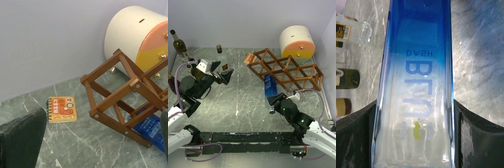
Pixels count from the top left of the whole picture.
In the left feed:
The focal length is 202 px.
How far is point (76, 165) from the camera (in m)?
0.48
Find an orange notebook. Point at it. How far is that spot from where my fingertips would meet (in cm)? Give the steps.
Where the fingertips would meet: at (102, 112), depth ≈ 14.9 cm
Orange notebook: at (62, 109), depth ≈ 60.9 cm
Ahead = object depth − fingertip depth = 60.9 − 14.9 = 46.0 cm
Right of the fingertips ≈ -14.1 cm
Down from the fingertips ≈ 4.6 cm
Distance = √(ahead² + right² + down²) = √(46.0² + (-14.1)² + 4.6²) = 48.3 cm
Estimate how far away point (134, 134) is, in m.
0.49
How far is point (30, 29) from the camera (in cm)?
56.2
